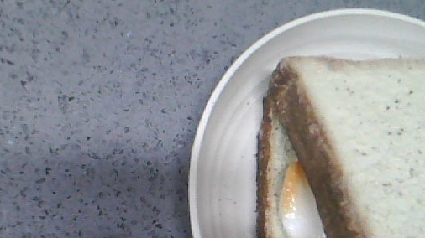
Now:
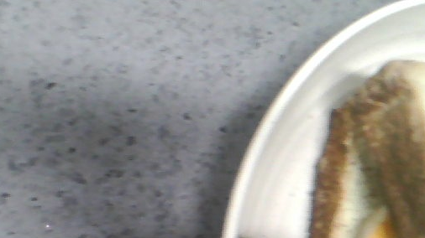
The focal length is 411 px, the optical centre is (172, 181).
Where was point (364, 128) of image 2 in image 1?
[277, 103]
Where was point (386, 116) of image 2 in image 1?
[287, 93]
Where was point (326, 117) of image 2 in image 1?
[260, 103]
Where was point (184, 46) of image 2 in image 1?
[157, 67]
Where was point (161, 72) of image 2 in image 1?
[143, 85]
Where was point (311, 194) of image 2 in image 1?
[256, 155]
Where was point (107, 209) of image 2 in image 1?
[115, 176]
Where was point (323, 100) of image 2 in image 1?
[255, 91]
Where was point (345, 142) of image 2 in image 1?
[269, 114]
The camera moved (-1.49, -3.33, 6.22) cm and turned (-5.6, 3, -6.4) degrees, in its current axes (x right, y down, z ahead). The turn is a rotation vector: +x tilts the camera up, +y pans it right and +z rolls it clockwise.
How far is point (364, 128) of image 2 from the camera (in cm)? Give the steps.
Match in image 1: (277, 103)
Lens distortion: small
With the camera's turn undone = (277, 103) rotated by (5.6, -3, 6.4) degrees = (267, 73)
Disparity in x = 267 - 364 = -97 px
Pixels from centre = 267 - 172 = 95 px
Depth = (focal length × move right - pixels from centre × move ahead) / disparity = (411 × (-1.49) - 95 × 6.22) / (-97) = (-612.39 - 590.9) / (-97) = -1203.29 / (-97) = 12.4 cm
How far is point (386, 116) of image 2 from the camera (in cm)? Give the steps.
Match in image 1: (287, 93)
Lens distortion: small
With the camera's turn undone = (287, 93) rotated by (5.6, -3, 6.4) degrees = (278, 64)
Disparity in x = 278 - 386 = -108 px
Pixels from centre = 278 - 172 = 106 px
Depth = (focal length × move right - pixels from centre × move ahead) / disparity = (411 × (-1.49) - 106 × 6.22) / (-108) = (-612.39 - 659.32) / (-108) = -1271.71 / (-108) = 11.8 cm
